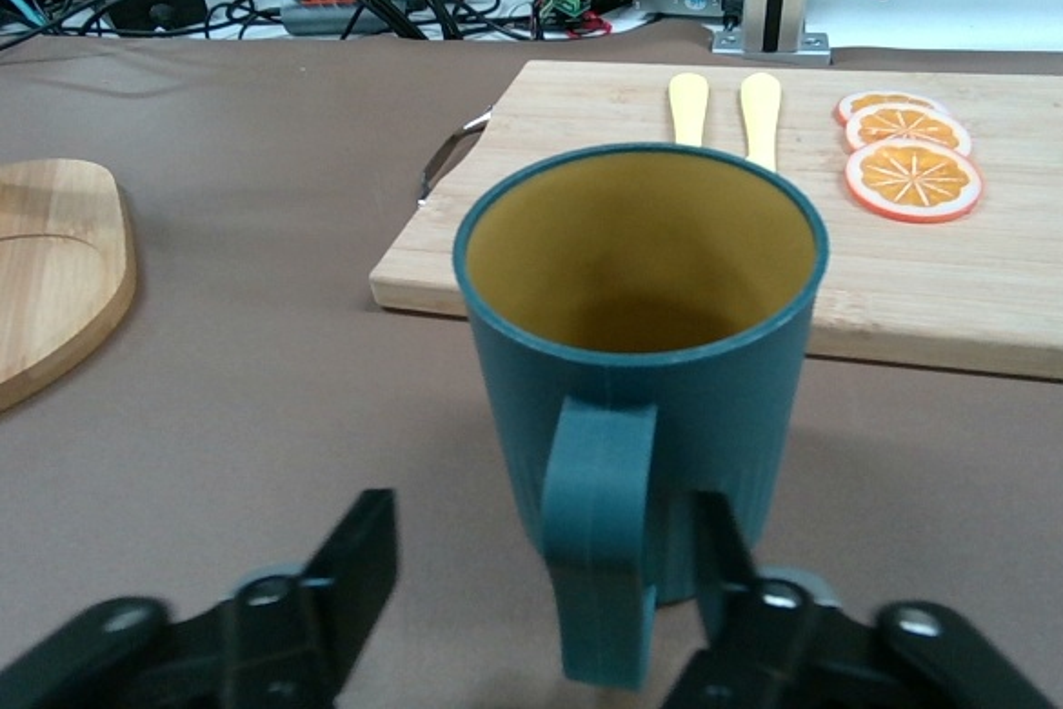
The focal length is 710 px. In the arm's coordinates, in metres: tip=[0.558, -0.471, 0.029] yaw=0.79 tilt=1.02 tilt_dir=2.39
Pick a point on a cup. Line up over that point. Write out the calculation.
Cup: pixel (636, 309)
Spot straight below the gripper: (543, 547)
Offset right in the image ≈ 0.026 m
Offset up in the image ≈ 0.071 m
Image right, in the arm's axes = (cos(yaw), sin(yaw)) = (cos(0.79), sin(0.79)) = (0.704, 0.710)
Image up, in the arm's axes = (-sin(yaw), cos(yaw)) = (-0.710, 0.704)
Move = offset right × image right + offset up × image up = 0.026 × (0.704, 0.710) + 0.071 × (-0.710, 0.704) = (-0.032, 0.068) m
Goal = tip + move = (0.558, -0.471) + (-0.032, 0.068) = (0.526, -0.403) m
Length of the move = √((-0.032)² + 0.068²) = 0.075 m
Already lined up (within 0.02 m)? 0.075 ≥ 0.02, so no
